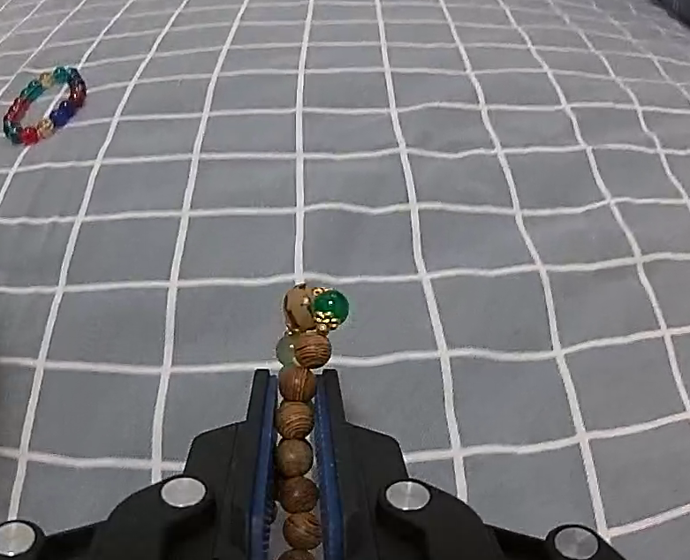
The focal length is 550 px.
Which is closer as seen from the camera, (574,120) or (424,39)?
(574,120)

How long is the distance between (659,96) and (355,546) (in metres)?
0.34

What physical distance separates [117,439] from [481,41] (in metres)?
0.31

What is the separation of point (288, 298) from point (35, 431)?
0.370 ft

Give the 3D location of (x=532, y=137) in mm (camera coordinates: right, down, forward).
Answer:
(98, -72, 263)

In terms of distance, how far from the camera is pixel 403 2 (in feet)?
1.21

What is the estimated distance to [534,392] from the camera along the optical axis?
0.598 ft

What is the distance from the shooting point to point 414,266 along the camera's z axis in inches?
8.42

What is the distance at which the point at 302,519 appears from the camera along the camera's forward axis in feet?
0.32

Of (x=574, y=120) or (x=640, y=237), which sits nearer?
(x=640, y=237)

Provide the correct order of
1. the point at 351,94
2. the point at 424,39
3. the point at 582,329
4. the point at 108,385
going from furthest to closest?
the point at 424,39, the point at 351,94, the point at 582,329, the point at 108,385

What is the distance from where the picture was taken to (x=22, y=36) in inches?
13.49

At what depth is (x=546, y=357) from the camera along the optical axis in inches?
7.49

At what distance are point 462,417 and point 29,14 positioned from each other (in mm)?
458

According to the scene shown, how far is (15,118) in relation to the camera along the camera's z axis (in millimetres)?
264

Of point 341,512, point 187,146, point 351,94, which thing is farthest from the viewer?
point 351,94

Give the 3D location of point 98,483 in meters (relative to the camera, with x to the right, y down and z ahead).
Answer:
(-0.078, 0.067, 0.153)

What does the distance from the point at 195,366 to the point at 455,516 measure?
0.429 feet

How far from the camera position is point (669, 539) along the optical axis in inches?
5.72

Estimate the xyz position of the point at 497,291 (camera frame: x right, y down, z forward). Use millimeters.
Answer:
(60, 5, 207)

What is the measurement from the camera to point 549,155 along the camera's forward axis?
10.06 inches

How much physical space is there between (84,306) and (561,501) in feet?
0.61

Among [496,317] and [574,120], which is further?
[574,120]
